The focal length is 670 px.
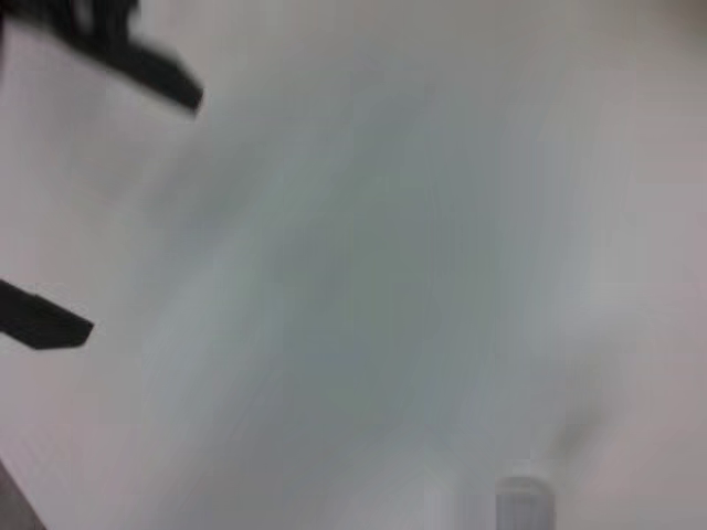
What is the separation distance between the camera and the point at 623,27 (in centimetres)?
25.0

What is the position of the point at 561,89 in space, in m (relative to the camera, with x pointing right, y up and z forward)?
(0.077, 0.067, 0.257)

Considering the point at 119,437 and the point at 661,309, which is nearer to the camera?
the point at 661,309

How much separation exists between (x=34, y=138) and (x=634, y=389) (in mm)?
314

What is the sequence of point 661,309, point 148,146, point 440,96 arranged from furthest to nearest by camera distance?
point 148,146 > point 440,96 > point 661,309

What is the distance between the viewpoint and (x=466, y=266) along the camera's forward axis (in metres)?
0.26

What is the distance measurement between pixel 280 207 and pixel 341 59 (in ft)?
0.23

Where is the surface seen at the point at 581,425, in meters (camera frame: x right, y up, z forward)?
(0.077, -0.056, 0.236)

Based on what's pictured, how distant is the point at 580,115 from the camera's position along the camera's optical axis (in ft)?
0.83

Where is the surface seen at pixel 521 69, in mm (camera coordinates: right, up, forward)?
(63, 78, 264)

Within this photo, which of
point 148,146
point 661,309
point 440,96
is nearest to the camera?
point 661,309

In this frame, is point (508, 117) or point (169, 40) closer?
point (508, 117)

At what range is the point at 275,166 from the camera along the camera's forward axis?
0.30 meters

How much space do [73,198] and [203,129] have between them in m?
0.08

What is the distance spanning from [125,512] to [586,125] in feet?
0.83

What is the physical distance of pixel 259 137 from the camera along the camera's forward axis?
0.30m

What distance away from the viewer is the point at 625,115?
0.24 m

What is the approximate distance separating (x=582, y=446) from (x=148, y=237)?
0.699ft

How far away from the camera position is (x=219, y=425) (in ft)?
0.95

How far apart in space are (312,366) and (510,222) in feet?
0.33

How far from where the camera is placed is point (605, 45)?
25.2 cm

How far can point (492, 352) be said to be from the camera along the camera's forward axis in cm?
25.0
